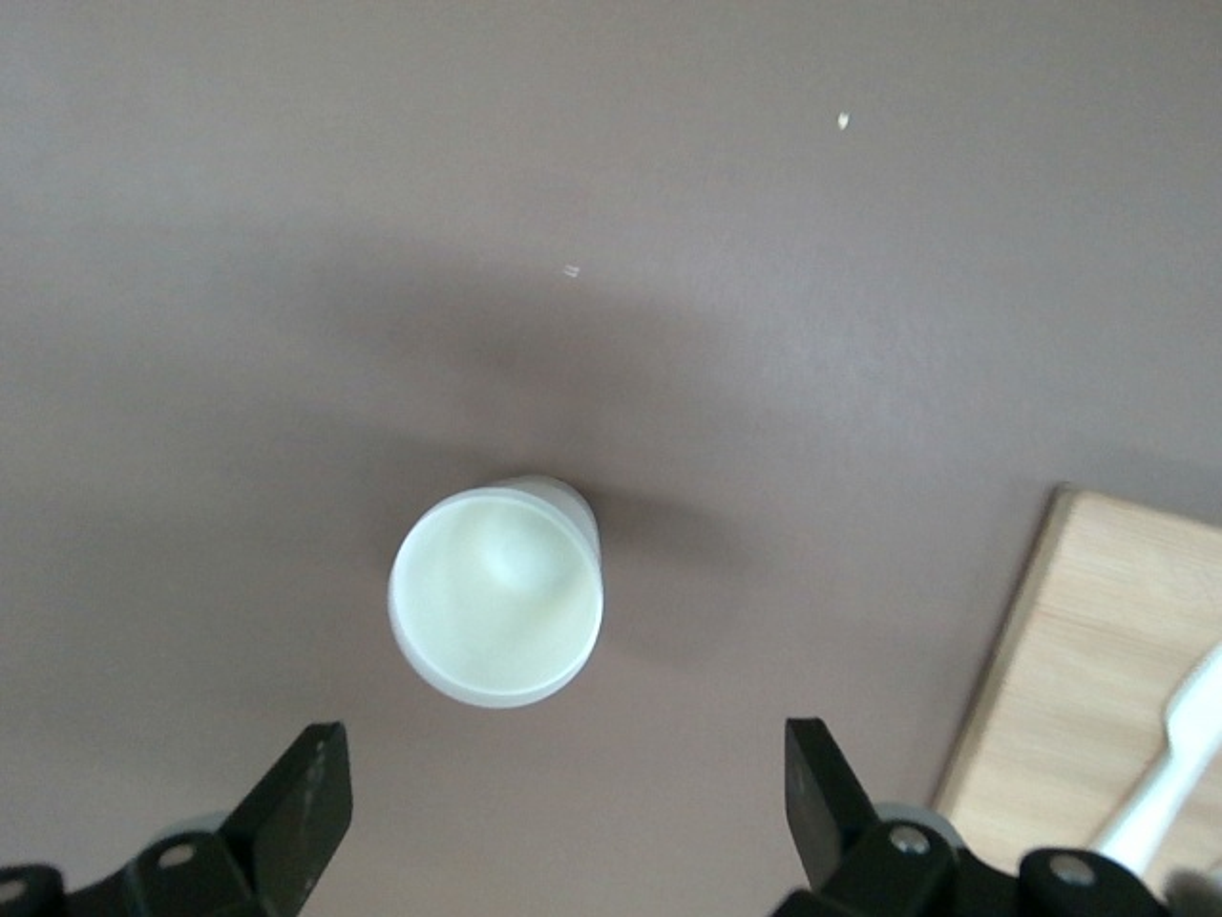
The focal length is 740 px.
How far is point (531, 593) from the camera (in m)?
0.334
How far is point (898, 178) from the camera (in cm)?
30.0
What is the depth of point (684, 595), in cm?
33.5
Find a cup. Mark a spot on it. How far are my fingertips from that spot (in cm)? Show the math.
Where the fingertips would meet: pixel (567, 730), depth ~ 16.4 cm
Cup: pixel (499, 568), depth ~ 33.5 cm
Ahead = object depth - fingertip depth = 33.5 - 16.4 = 17.1 cm
Right of the fingertips ~ -4.2 cm
Down from the fingertips ~ -1.1 cm
Total distance = sqrt(ahead**2 + right**2 + down**2) = sqrt(17.1**2 + (-4.2)**2 + (-1.1)**2) = 17.6 cm
